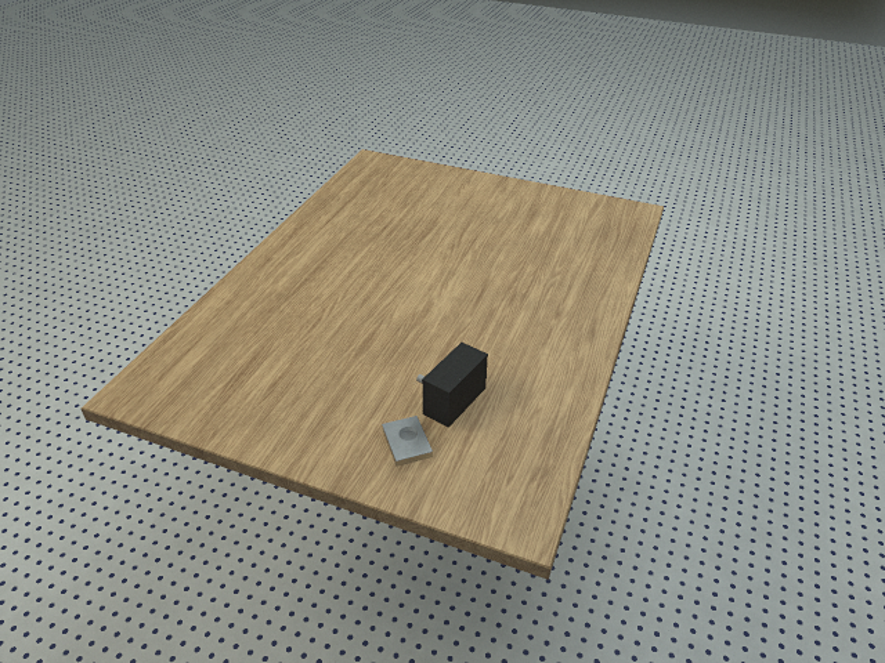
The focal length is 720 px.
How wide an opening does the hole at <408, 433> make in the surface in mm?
29mm

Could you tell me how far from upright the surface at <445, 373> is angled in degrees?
90 deg

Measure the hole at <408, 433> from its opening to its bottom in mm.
9mm

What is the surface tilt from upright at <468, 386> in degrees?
1 deg

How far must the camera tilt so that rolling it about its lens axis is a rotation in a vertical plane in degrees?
40 deg

